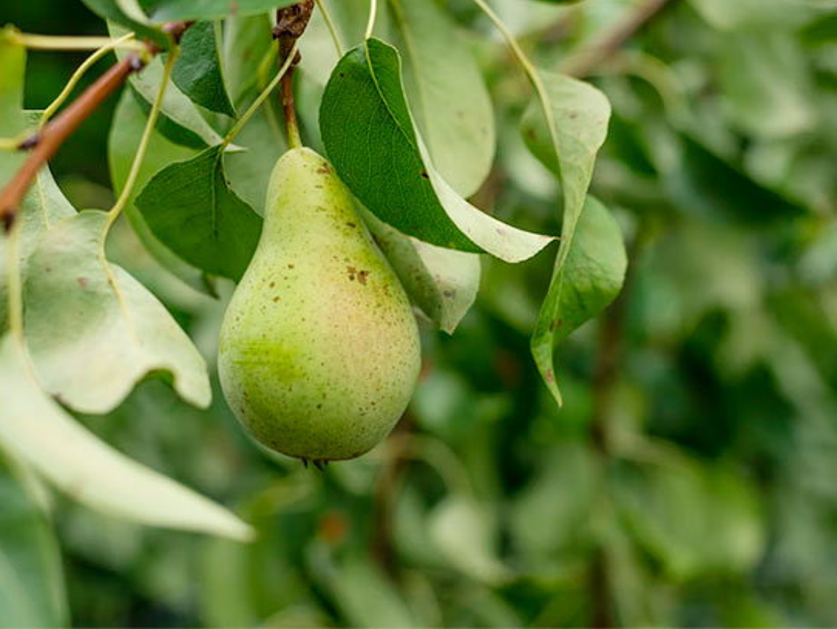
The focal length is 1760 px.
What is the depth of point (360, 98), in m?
0.539
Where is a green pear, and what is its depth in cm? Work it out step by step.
Position in the image: (318, 325)
Edges: (306, 149), (325, 461)
Span in pixels = sqrt((325 - 306)**2 + (461 - 149)**2) = 313 px
Real span ~ 9.4 cm
Depth = focal length * real span / span in pixels = 1760 * 9.4 / 313 = 52.9 cm
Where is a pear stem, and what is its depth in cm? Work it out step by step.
Position in the image: (288, 42)
Edges: (289, 146), (294, 3)
Span in pixels = sqrt((294 - 289)**2 + (146 - 3)**2) = 143 px
Real span ~ 4.5 cm
Depth = focal length * real span / span in pixels = 1760 * 4.5 / 143 = 55.4 cm
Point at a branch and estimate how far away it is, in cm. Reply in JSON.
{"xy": [51, 146], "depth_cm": 47.7}
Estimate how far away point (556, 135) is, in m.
0.585
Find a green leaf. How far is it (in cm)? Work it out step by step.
Position in the image: (575, 170)
Edges: (559, 399), (569, 78)
Span in pixels = sqrt((569 - 559)**2 + (399 - 78)**2) = 321 px
Real span ~ 10.4 cm
Depth = focal length * real span / span in pixels = 1760 * 10.4 / 321 = 57.0 cm
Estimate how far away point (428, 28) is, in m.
0.663
